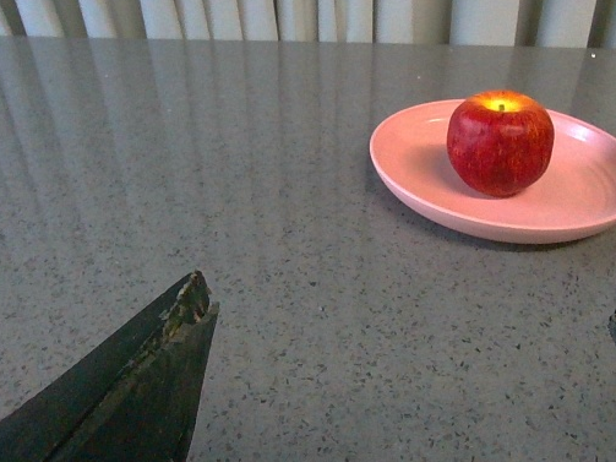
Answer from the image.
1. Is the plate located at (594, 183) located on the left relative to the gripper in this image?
Nope.
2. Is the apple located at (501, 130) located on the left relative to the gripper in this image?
Nope.
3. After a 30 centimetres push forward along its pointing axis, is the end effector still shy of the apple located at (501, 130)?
Nope.
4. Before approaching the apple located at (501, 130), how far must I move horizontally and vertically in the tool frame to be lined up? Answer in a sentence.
The alignment correction needed for the apple located at (501, 130) in the gripper frame is 80 millimetres right and 60 millimetres down.
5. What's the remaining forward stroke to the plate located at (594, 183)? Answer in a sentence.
The plate located at (594, 183) lies ahead of the gripper tips, along the gripper axis, by 229 millimetres.
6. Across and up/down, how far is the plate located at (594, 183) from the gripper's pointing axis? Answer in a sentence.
To center the plate located at (594, 183) on the tool axis, the gripper moves 163 millimetres right and 115 millimetres down.
